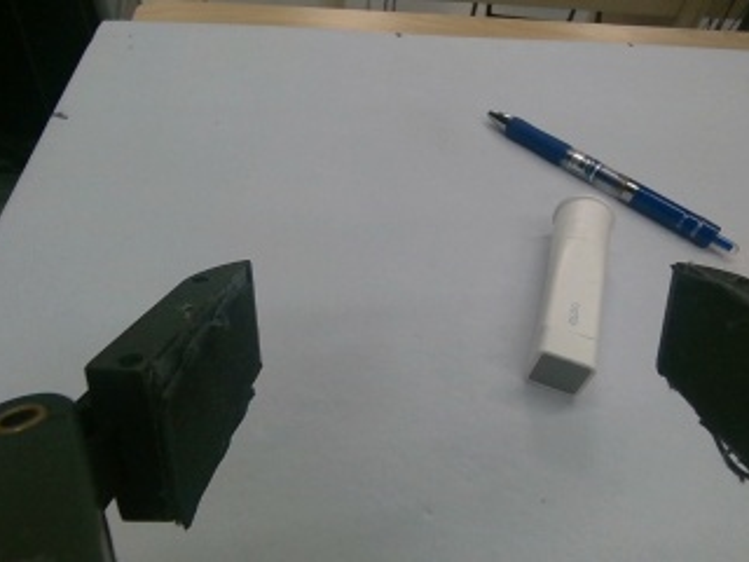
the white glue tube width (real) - 2 centimeters
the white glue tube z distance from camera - 17 centimeters
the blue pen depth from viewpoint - 27 centimeters
